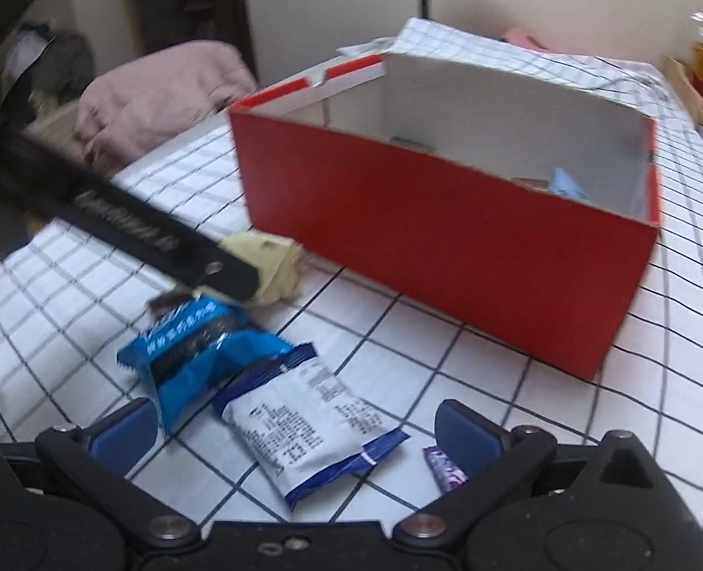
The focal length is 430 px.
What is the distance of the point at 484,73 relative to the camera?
359 millimetres

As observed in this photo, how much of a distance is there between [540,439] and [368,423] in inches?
4.86

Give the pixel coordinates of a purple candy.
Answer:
(446,467)

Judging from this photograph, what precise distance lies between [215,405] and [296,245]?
0.099 meters

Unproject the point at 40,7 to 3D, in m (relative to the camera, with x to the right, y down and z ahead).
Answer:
(-1.539, -1.487, 1.435)

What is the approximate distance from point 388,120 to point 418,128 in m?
0.037

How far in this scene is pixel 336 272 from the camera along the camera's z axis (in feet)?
1.011

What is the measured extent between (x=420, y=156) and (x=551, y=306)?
0.342 ft

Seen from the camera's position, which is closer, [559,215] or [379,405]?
[559,215]

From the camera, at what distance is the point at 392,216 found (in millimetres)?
248

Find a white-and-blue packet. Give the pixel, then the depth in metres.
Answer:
[313, 435], 0.190 metres

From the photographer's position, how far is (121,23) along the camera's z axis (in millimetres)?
1699

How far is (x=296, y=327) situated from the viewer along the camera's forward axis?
0.884 feet

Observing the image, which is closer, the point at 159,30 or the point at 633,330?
the point at 633,330

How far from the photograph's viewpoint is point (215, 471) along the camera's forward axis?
194 mm

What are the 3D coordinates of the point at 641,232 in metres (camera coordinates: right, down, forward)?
(0.130, -0.025, 0.159)

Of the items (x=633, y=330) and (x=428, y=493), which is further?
(x=633, y=330)

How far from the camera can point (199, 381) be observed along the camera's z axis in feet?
0.677

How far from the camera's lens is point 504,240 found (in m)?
0.208
